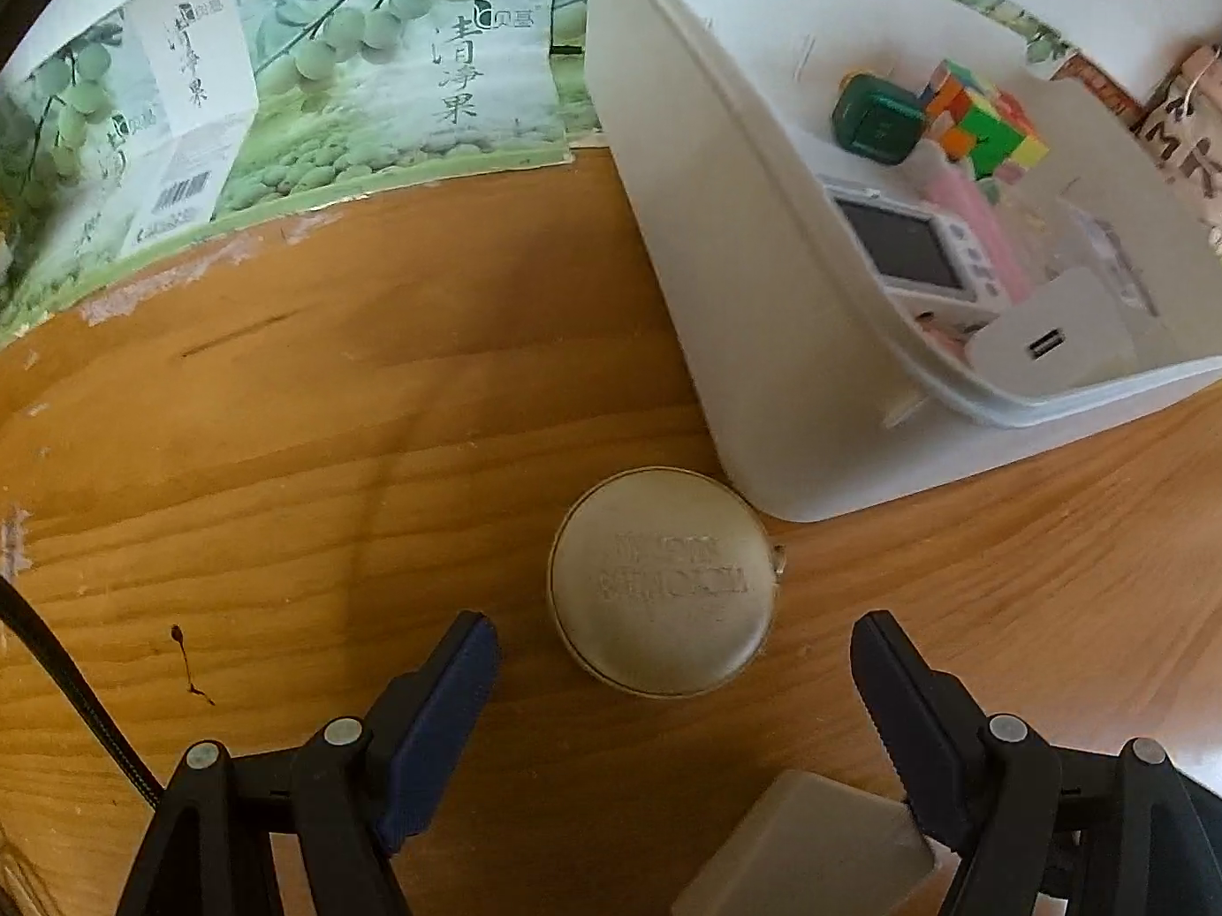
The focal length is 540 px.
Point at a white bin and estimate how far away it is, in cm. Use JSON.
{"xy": [757, 283], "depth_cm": 9.5}
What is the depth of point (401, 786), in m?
0.06
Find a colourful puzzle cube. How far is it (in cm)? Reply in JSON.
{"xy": [987, 119], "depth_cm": 18.8}
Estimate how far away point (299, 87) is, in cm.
17.1
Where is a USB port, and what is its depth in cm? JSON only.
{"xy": [1053, 336], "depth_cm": 13.1}
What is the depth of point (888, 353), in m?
0.07
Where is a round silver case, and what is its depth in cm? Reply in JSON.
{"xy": [662, 583], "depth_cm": 11.7}
